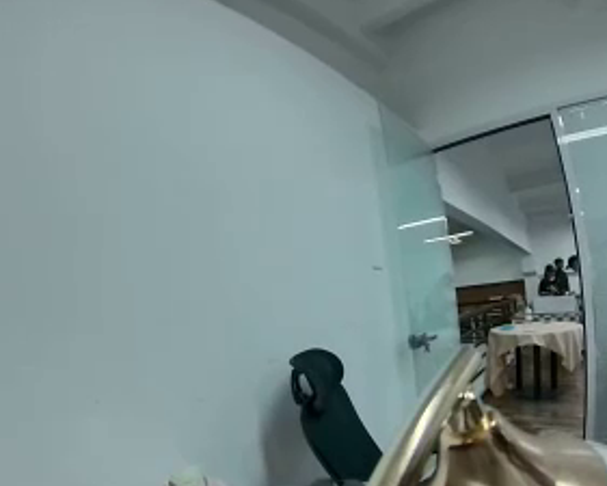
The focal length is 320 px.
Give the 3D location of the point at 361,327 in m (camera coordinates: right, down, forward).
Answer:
(0.264, 0.378, 1.424)

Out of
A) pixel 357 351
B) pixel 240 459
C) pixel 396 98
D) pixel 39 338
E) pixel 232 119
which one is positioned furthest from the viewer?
pixel 396 98

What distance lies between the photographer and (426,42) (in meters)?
2.370

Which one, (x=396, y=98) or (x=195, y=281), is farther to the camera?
(x=396, y=98)

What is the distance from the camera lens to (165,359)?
80.6 centimetres

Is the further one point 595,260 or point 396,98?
point 396,98

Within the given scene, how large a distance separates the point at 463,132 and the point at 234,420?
7.388ft

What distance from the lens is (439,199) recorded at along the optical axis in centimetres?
227.7

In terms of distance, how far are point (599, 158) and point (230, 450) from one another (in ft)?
8.126

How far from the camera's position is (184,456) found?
752mm

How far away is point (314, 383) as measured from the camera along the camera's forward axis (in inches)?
31.37

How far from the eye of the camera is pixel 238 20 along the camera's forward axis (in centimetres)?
129.9

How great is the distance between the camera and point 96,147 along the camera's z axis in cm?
81.3

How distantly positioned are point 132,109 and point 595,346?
8.145 feet

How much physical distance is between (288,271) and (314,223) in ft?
0.855

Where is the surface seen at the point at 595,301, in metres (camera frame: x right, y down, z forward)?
(1.731, 0.263, 1.501)

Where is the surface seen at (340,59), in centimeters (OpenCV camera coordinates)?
(23.6, -129.5, 222.2)

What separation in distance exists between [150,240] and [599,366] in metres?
2.348

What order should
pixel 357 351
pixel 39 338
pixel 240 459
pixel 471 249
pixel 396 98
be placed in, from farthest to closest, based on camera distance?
pixel 471 249
pixel 396 98
pixel 357 351
pixel 240 459
pixel 39 338

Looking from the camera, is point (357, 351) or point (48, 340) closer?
point (48, 340)

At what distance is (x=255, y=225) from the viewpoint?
1.136 meters

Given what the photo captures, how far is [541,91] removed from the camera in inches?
71.92

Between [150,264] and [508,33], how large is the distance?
8.763 feet
